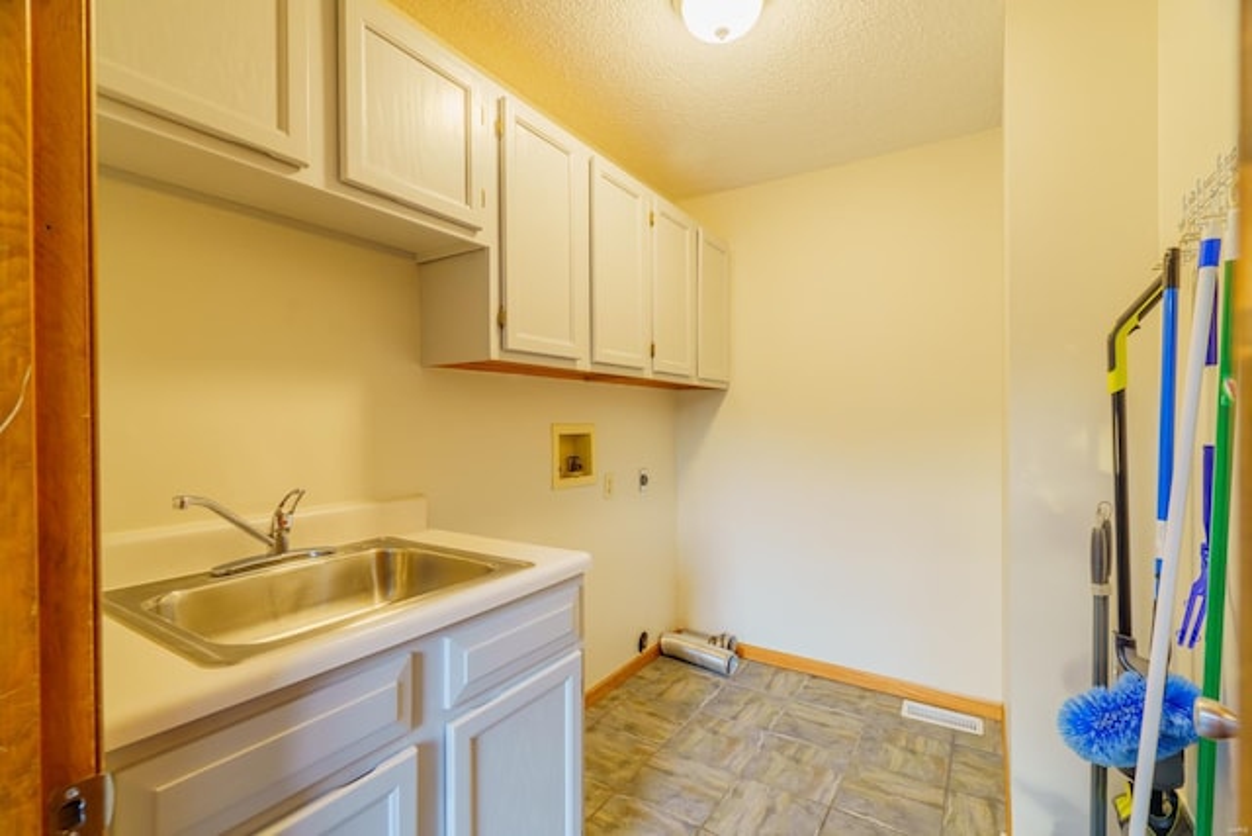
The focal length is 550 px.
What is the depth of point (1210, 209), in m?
1.01
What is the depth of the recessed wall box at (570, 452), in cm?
239.1
